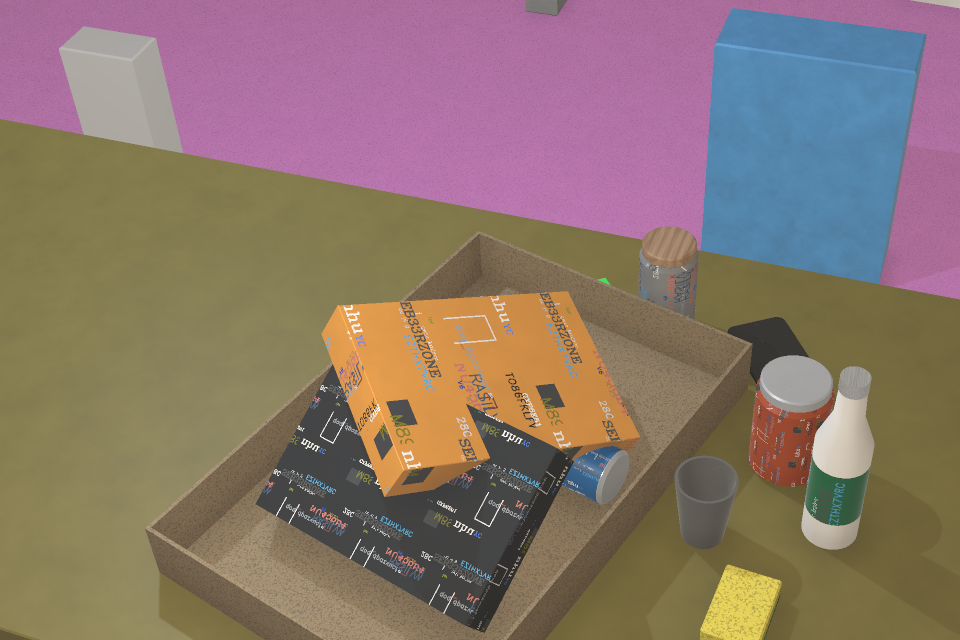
Out of the jar @ column 669, row 269 and the box @ column 423, row 531, closest to the camera is the box.
The real-world distance between the jar @ column 669, row 269 and the box @ column 423, row 531 is approximately 0.46 metres.
Measured from the camera, point column 387, row 170 is 3.50 metres away.
